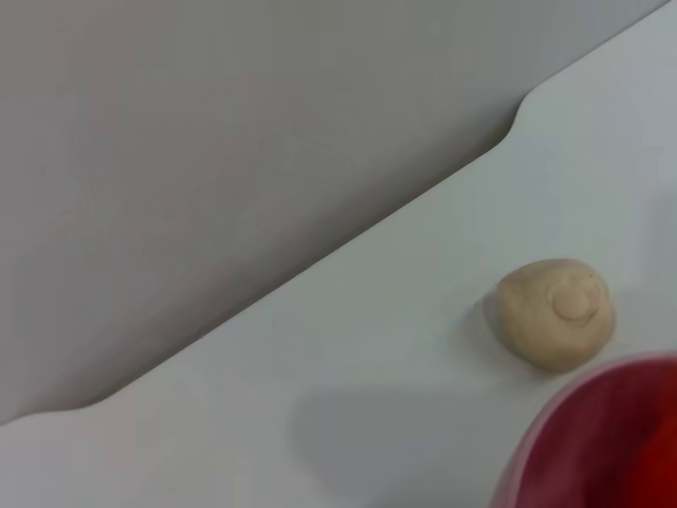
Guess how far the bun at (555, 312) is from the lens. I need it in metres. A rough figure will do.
Roughly 0.32 metres from the viewpoint.

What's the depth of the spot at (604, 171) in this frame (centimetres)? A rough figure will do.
About 41 centimetres.

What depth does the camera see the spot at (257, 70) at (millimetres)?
About 315 millimetres.

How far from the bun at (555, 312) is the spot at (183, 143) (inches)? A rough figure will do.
I get 8 inches.

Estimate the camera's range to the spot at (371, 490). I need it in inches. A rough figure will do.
12 inches.

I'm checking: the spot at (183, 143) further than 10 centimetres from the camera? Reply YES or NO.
YES

